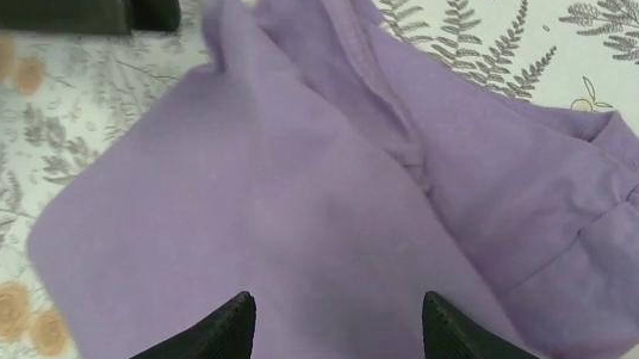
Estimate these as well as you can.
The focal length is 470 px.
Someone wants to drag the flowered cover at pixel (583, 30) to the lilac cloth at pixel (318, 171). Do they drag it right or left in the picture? Left
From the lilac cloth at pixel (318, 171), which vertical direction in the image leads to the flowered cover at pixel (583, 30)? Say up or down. Up
